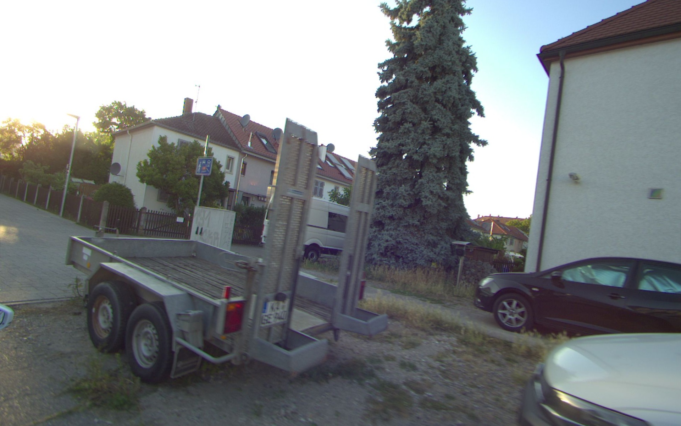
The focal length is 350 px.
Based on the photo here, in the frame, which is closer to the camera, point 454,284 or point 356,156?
point 356,156

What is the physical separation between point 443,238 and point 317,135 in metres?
8.73

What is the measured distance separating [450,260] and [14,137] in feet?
109

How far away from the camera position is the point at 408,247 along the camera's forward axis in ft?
34.9

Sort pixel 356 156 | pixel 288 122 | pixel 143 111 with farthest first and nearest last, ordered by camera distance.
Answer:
1. pixel 143 111
2. pixel 356 156
3. pixel 288 122

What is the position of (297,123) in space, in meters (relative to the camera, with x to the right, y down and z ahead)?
(-0.35, -0.75, 2.76)

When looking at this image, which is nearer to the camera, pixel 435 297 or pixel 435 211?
pixel 435 297

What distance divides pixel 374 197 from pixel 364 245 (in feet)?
1.78

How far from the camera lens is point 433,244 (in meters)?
10.9

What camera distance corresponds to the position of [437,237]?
11.0m

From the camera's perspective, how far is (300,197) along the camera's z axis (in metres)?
2.90

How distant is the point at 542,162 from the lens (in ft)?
27.8

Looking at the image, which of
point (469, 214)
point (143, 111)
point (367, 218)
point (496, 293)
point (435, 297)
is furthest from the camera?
point (143, 111)

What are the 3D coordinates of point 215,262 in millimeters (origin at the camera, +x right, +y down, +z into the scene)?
(-1971, 602, 5432)

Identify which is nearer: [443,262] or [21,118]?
[443,262]

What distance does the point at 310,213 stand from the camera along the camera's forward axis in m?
3.05

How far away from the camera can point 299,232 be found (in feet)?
9.90

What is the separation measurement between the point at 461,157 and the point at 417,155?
192 centimetres

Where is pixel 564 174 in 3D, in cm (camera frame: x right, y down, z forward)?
(517, -107, 815)

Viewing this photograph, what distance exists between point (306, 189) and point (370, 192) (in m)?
1.22

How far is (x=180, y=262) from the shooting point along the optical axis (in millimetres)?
5234

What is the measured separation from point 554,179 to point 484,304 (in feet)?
13.3

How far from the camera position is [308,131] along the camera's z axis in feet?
9.55
